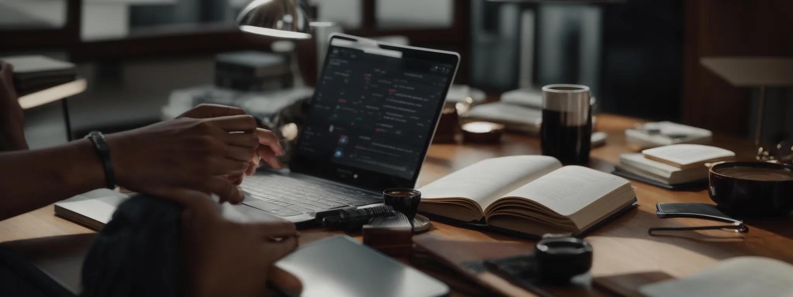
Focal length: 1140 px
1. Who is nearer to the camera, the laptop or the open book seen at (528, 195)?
open book
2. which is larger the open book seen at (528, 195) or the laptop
laptop
